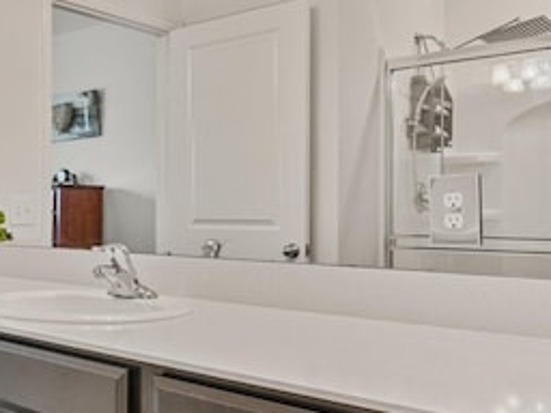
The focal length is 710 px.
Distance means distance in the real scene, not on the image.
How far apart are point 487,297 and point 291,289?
413 mm

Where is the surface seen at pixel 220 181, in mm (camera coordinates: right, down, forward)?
(-141, -61, 1761)

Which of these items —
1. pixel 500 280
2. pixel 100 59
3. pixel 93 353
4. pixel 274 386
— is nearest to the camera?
pixel 274 386

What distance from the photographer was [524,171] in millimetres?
1385

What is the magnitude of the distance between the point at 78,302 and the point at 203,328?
19.2 inches

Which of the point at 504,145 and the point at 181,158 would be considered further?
the point at 181,158

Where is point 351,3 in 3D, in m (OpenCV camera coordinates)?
(0.15, -0.43, 1.56)

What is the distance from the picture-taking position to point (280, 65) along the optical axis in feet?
5.44

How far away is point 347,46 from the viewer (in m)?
1.57

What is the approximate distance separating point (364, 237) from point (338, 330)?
0.25 meters

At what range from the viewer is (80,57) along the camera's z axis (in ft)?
6.80

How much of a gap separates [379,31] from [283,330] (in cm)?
64

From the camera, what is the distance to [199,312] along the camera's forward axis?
1534 millimetres

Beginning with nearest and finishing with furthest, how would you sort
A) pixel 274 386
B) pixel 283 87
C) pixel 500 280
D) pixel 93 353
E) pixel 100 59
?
pixel 274 386
pixel 93 353
pixel 500 280
pixel 283 87
pixel 100 59

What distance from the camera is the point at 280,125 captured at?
65.2 inches

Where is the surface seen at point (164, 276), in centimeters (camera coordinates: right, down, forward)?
(-29, 18, 184)

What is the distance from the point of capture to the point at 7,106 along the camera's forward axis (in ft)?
7.55

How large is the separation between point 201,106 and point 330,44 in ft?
1.23

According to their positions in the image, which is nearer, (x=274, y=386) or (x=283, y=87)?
(x=274, y=386)

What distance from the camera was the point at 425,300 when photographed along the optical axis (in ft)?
4.81

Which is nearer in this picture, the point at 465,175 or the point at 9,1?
the point at 465,175

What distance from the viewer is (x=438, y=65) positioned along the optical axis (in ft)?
4.74

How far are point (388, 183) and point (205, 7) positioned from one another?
665 mm
